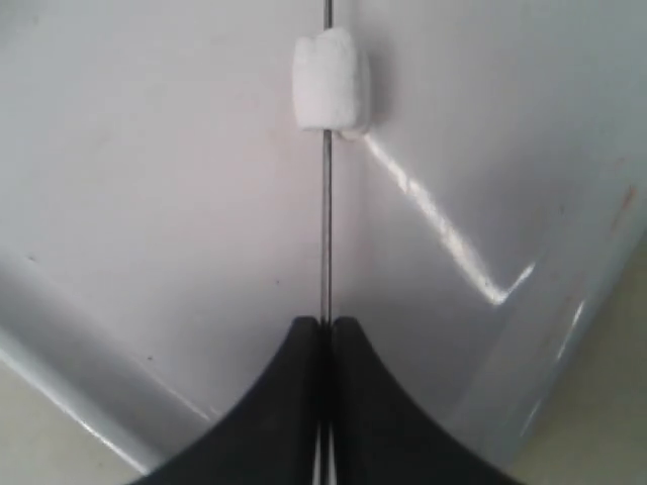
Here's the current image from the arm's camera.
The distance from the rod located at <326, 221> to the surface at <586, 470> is 9.3 cm.
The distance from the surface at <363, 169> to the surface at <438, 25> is 4.6 cm.
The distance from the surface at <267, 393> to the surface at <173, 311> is 5.5 cm.
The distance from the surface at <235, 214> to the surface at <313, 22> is 5.8 cm.
